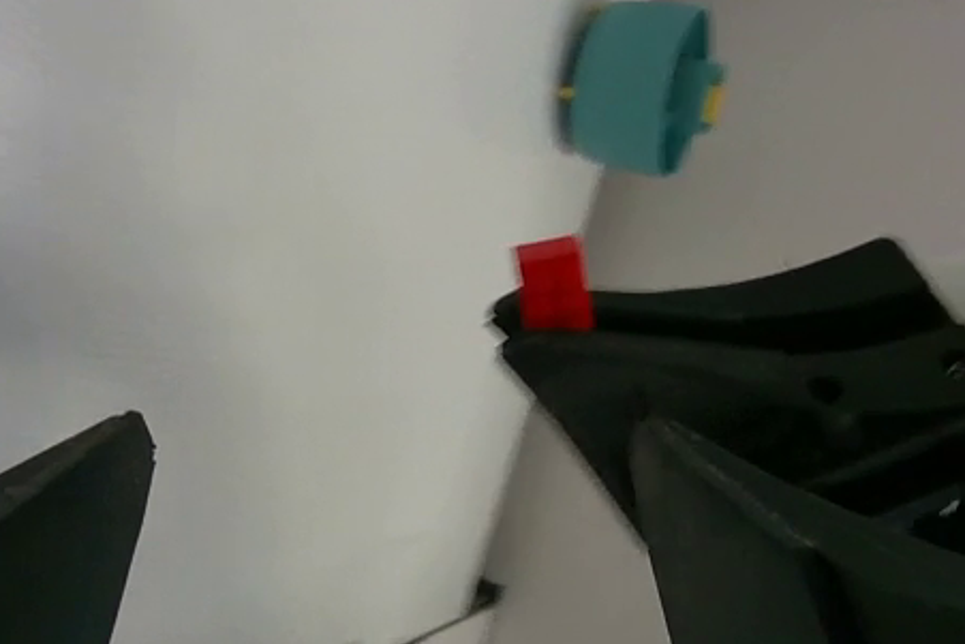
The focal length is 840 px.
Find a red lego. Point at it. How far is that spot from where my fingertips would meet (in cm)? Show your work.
Where the fingertips would meet: at (387, 433), depth ≈ 14.9 cm
Red lego: at (557, 304), depth ≈ 20.1 cm
Forward = object depth − fingertip depth = 20.1 − 14.9 = 5.2 cm
Right of the fingertips ≈ 3.8 cm
Down from the fingertips ≈ -2.4 cm
Straight-line distance = √(forward² + right² + down²) = √(5.2² + 3.8² + (-2.4)²) = 6.9 cm
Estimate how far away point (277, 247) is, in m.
0.442
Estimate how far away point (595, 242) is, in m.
0.959
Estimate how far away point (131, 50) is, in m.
0.327
